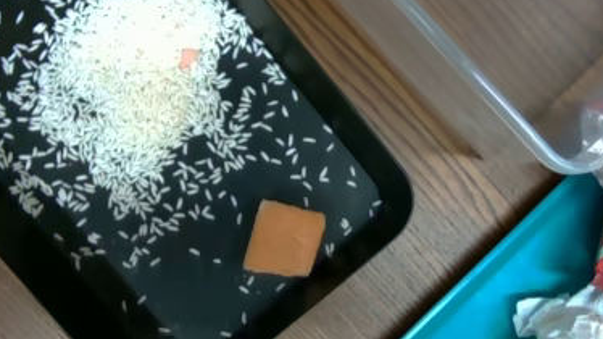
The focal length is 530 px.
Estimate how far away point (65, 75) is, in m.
0.295
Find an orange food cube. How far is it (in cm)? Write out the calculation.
Location: (289, 226)
Edges: (252, 234), (318, 250)
Apparent size = sqrt((318 - 252)**2 + (250 - 234)**2) = 68 px
Real size ~ 3.7 cm
Depth = focal length * real size / apparent size = 530 * 3.7 / 68 = 28.8 cm
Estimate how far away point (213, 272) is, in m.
0.306
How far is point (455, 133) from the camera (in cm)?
31.4
